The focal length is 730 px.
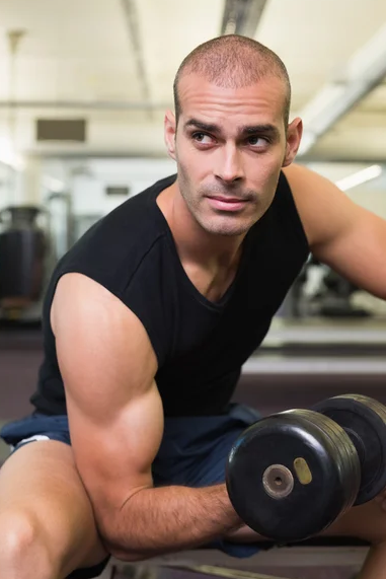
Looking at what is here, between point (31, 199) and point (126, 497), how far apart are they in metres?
7.80

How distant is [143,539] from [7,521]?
237mm

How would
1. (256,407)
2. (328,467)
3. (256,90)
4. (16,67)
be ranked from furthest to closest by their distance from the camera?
1. (16,67)
2. (256,407)
3. (256,90)
4. (328,467)

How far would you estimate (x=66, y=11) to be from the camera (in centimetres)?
547

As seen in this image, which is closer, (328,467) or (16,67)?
(328,467)

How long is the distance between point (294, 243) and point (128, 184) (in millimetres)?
6342

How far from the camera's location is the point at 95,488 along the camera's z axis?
125cm

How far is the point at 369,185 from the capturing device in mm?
8410

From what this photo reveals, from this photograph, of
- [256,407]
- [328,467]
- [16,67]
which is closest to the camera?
[328,467]

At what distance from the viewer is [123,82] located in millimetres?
7263

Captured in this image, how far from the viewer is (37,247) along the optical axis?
5376mm

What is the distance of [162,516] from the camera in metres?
1.17

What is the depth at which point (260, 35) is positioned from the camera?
19.5 ft

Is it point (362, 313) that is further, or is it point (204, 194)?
point (362, 313)

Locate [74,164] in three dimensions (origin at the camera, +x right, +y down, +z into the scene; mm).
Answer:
(-1326, -1394, 8207)

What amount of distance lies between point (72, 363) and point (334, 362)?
3.34 metres

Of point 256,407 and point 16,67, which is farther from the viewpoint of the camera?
point 16,67

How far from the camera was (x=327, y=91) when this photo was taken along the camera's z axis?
7.13 m

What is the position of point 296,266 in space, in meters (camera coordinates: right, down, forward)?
(0.21, -0.05, 1.48)

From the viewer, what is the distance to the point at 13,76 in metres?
7.28

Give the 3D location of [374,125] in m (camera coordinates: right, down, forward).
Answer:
(2.05, -1.86, 8.32)

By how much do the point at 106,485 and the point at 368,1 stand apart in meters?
4.84

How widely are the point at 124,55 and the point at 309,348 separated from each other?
3.22m
